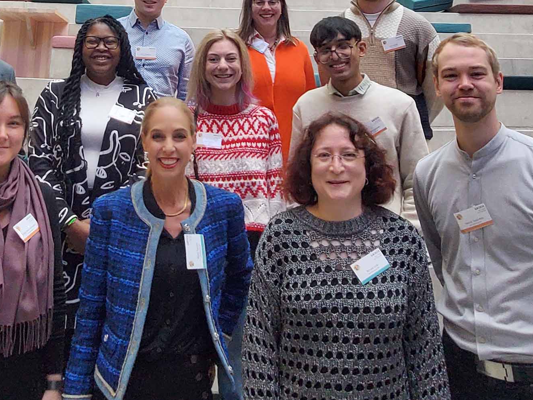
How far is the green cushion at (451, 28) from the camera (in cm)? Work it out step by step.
Opposite edges: (434, 28), (471, 28)
Real size: about 27.7 cm
Apparent size = 471 - 434 = 37 px
Focal length: about 450 px
Depth = focal length * real size / apparent size = 450 * 27.7 / 37 = 336.9 cm
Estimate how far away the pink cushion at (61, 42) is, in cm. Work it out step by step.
Opposite edges: (50, 41), (74, 42)
Real size: about 16.6 cm
Apparent size = sqrt((74 - 50)^2 + (42 - 41)^2) = 24 px
Depth = focal length * real size / apparent size = 450 * 16.6 / 24 = 311.3 cm
